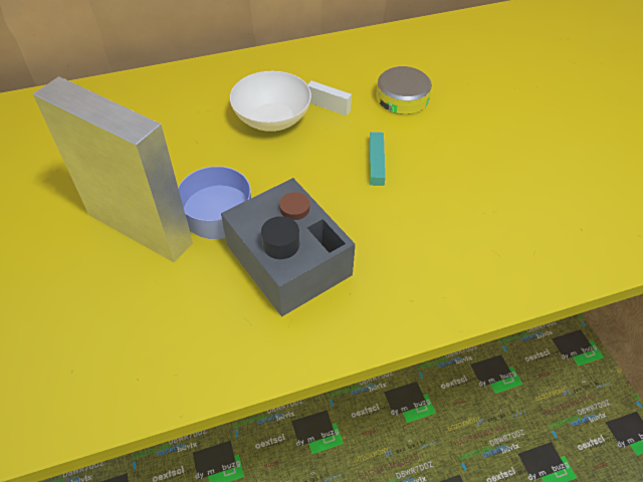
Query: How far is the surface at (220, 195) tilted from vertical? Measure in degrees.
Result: 90°.
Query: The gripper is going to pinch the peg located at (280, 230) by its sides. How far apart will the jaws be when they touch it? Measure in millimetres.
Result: 43 millimetres.
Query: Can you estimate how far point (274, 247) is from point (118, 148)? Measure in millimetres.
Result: 195 millimetres.
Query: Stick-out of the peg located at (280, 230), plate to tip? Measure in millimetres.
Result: 25 millimetres.
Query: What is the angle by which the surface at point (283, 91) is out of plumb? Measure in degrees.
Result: 41°.
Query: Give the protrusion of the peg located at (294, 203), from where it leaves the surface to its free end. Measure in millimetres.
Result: 10 millimetres.
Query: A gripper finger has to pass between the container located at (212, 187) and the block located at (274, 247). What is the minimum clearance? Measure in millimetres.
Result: 8 millimetres.
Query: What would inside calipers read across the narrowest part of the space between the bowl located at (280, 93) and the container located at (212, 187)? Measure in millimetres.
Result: 96 millimetres.
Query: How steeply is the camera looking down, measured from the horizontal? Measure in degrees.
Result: 52°.
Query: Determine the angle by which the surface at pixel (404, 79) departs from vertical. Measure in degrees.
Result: 90°.
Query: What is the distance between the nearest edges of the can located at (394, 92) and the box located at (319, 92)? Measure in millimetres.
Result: 48 millimetres.
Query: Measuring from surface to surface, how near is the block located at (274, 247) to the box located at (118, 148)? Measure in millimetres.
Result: 44 millimetres.
